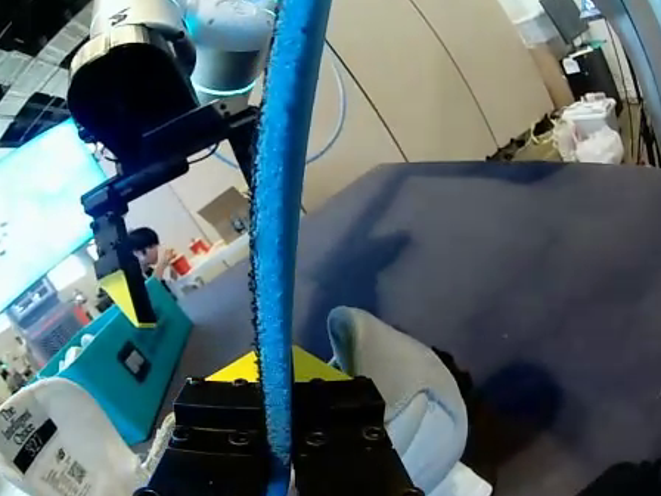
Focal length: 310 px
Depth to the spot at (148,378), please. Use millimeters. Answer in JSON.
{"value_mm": 380}
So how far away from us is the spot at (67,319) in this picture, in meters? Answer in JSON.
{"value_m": 2.138}
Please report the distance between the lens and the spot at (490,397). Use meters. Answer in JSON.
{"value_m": 0.164}
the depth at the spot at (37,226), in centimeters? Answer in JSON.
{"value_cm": 95.5}
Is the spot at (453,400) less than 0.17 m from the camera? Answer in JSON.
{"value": true}
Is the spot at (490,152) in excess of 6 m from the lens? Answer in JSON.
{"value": false}
